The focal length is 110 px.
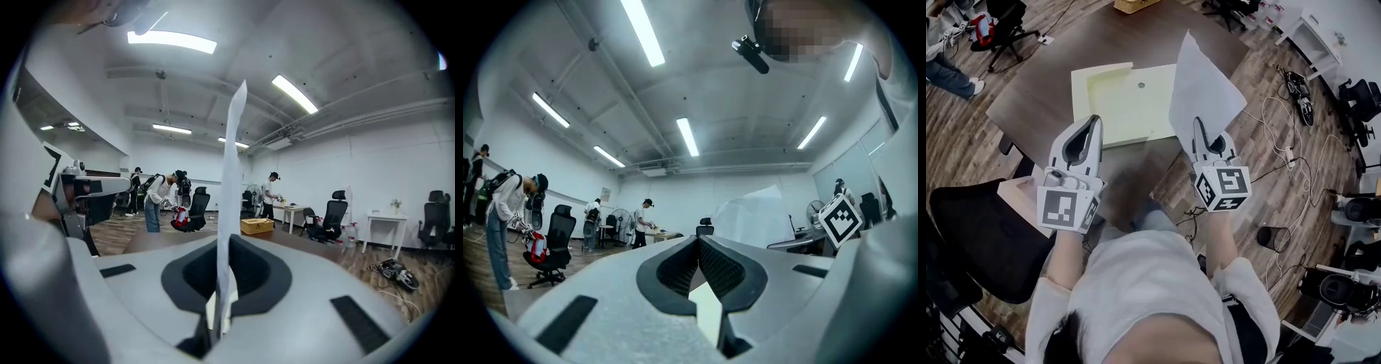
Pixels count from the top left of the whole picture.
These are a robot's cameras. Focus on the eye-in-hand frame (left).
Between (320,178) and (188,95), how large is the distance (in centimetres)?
444.3

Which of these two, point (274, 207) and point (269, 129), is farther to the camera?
point (269, 129)

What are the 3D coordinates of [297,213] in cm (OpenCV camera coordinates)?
(228.0, 105.1, 320.3)

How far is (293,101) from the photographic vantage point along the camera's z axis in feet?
7.508

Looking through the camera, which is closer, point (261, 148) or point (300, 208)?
point (300, 208)

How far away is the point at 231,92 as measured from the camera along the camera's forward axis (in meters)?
2.221

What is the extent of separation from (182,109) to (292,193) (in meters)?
4.693

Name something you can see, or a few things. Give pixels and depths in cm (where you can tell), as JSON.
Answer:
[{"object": "sheet", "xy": [233, 171]}, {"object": "cardboard box", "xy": [257, 226], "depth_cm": 87.7}]

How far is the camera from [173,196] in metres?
4.187

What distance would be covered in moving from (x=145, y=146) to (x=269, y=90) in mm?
4910

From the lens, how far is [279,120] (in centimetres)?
289.4

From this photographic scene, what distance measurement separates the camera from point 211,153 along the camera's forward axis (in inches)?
195.12

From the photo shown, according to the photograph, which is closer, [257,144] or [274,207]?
[274,207]

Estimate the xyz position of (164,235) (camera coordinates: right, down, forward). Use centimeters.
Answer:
(-46.0, 37.9, 65.1)

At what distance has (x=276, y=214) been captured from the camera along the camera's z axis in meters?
3.925

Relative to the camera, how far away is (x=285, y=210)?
102.55 inches

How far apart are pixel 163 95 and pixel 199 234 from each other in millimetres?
3393

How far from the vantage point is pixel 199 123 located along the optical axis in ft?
11.332
